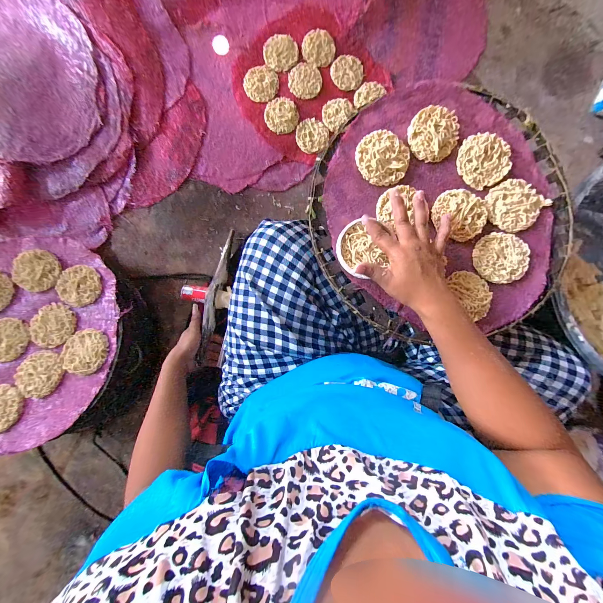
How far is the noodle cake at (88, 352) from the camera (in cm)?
45.0
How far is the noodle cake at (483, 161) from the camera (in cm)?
38.3
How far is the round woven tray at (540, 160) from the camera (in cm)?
37.7
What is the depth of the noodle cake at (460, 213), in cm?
38.4
